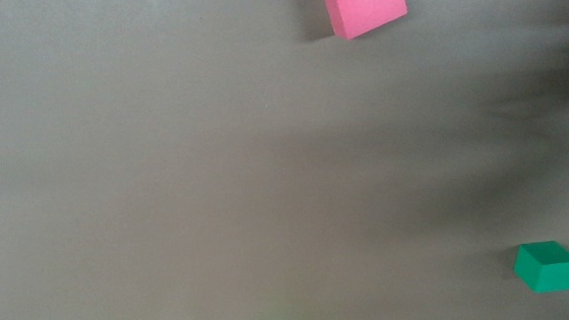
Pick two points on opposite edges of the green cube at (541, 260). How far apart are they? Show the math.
Physical span ≈ 7.1 cm
Opposite edges: (541, 242), (541, 292)
Span in the image = 292 − 242 = 50 px
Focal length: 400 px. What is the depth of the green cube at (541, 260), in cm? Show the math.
Distance = focal length × physical span ÷ span in the image = 400 × 7.1 ÷ 50 = 56.8 cm
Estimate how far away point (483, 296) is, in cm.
61.2
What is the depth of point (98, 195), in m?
0.526
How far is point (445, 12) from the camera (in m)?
0.420
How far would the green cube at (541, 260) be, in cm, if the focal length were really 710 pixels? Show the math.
Distance = focal length × physical span ÷ span in the image = 710 × 7.1 ÷ 50 = 100.8 cm
